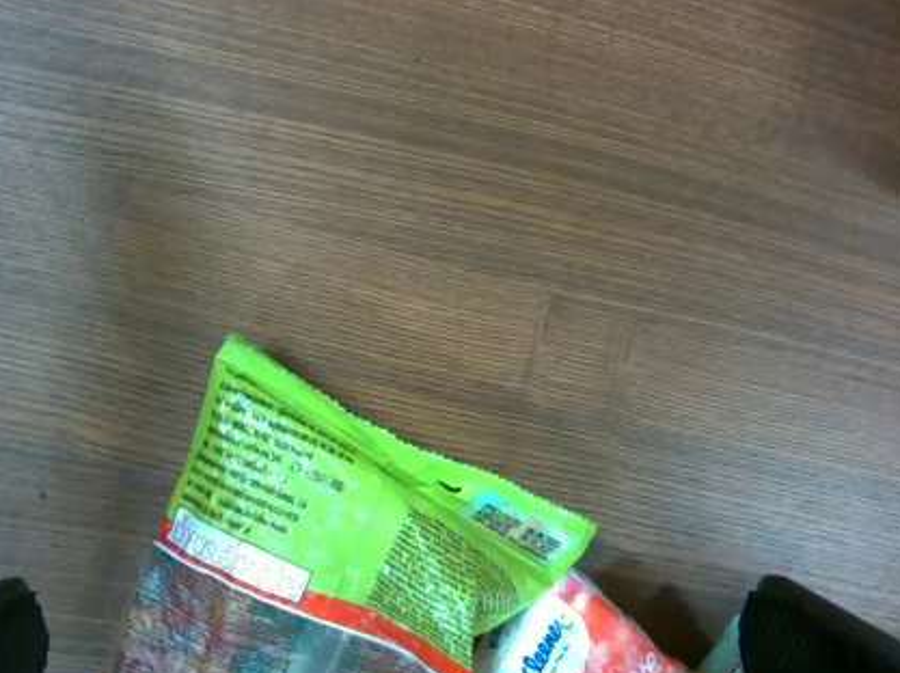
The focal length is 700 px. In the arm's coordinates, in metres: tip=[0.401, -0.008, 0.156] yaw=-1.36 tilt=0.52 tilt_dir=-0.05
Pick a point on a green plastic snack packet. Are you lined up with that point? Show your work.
Green plastic snack packet: at (355, 551)
Spot straight below the gripper: (331, 491)
Offset right in the image ≈ 0.008 m
Offset up in the image ≈ -0.018 m
Image right, in the arm's axes = (cos(yaw), sin(yaw)) = (cos(-1.36), sin(-1.36)) = (0.209, -0.978)
Image up, in the arm's axes = (-sin(yaw), cos(yaw)) = (0.978, 0.209)
Move = offset right × image right + offset up × image up = 0.008 × (0.209, -0.978) + (-0.018) × (0.978, 0.209) = (-0.016, -0.012) m
Target = tip + move = (0.401, -0.008) + (-0.016, -0.012) = (0.385, -0.020) m
Length of the move = √((-0.016)² + (-0.012)²) = 0.02000 m
Lined up (within 0.02 m)? 0.02000 ≥ 0.02, so no
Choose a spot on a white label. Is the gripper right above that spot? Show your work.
White label: at (234, 557)
Spot straight below the gripper: (331, 491)
Offset right in the image ≈ -0.030 m
Offset up in the image ≈ -0.021 m
Image right, in the arm's axes = (cos(yaw), sin(yaw)) = (cos(-1.36), sin(-1.36)) = (0.209, -0.978)
Image up, in the arm's axes = (-sin(yaw), cos(yaw)) = (0.978, 0.209)
Move = offset right × image right + offset up × image up = -0.030 × (0.209, -0.978) + (-0.021) × (0.978, 0.209) = (-0.027, 0.025) m
Target = tip + move = (0.401, -0.008) + (-0.027, 0.025) = (0.374, 0.017) m
Length of the move = √((-0.027)² + 0.025²) = 0.037 m
Lined up (within 0.02 m)? 0.037 ≥ 0.02, so no
